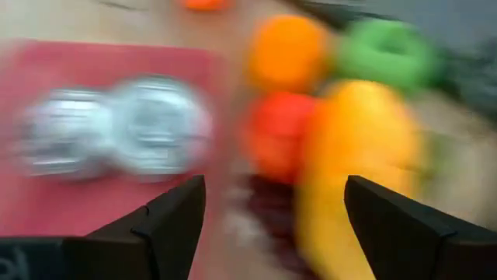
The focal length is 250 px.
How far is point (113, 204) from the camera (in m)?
0.218
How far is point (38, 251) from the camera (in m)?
0.035
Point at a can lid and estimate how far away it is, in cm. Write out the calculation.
Position in the image: (163, 123)
Edges: (161, 76), (161, 174)
Size in the image = 174 - 76 = 98 px
True size ≈ 8.0 cm
Depth = focal length × true size / size in the image = 250 × 8.0 / 98 = 20.4 cm
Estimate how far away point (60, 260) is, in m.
0.035
